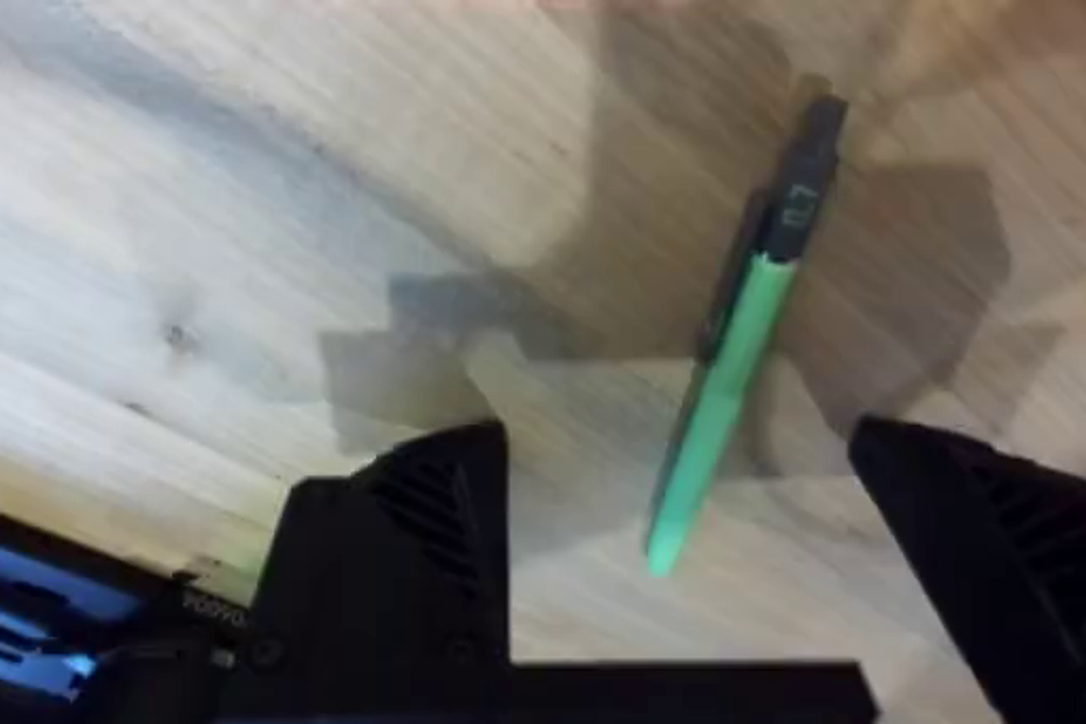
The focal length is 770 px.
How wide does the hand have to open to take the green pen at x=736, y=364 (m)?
0.015 m
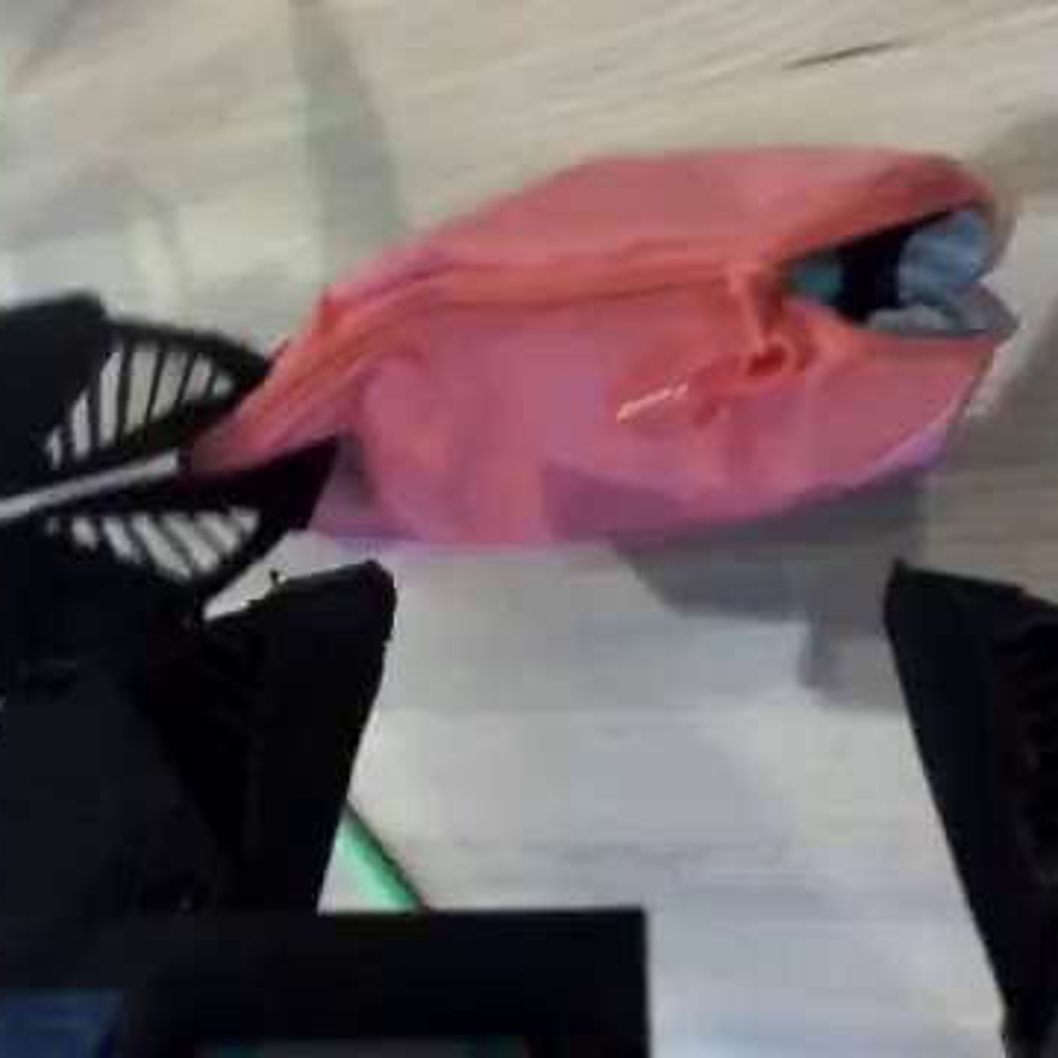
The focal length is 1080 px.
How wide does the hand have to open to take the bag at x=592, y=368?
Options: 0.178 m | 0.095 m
0.095 m
